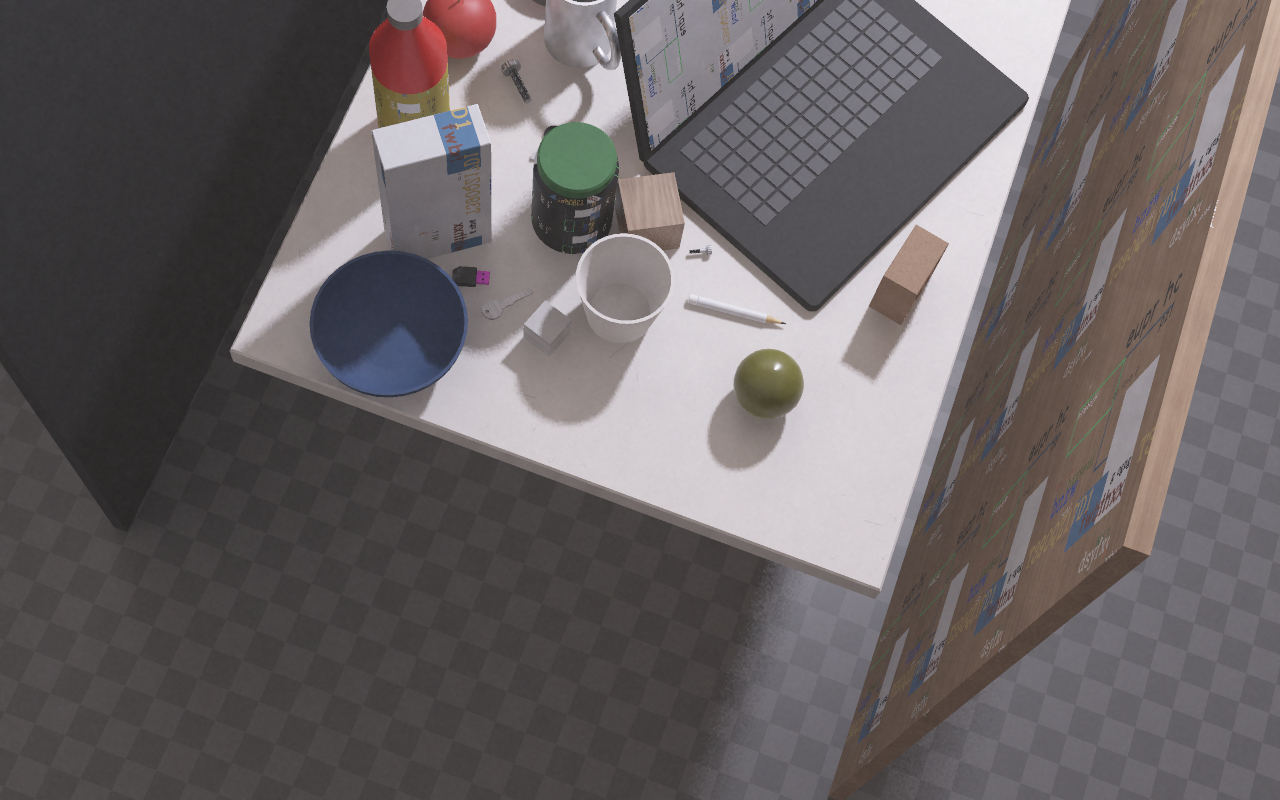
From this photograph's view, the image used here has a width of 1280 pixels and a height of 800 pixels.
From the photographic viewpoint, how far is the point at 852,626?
2.497 m

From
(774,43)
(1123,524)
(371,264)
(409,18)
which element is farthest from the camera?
(774,43)

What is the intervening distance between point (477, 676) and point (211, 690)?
354 millimetres

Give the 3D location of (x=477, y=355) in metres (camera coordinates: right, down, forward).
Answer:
(-0.148, -0.041, 1.641)

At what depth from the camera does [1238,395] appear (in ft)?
8.748

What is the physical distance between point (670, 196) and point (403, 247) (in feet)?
0.816

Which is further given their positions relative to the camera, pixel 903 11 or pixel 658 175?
pixel 903 11

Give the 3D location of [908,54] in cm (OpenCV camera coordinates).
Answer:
(26.5, -34.1, 177.4)

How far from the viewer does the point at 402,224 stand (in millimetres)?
1589

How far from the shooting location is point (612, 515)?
2527mm

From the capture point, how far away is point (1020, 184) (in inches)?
108.85

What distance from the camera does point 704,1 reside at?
1.625m

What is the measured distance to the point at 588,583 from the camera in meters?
2.490

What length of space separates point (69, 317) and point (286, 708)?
66.8 centimetres

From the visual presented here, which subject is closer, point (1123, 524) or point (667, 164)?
point (1123, 524)

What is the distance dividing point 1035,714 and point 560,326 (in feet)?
3.809

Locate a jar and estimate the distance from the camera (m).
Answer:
[574, 187], 1.568 m

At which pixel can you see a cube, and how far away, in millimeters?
(547, 328), 1623 millimeters

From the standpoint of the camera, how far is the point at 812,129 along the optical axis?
1.737 meters
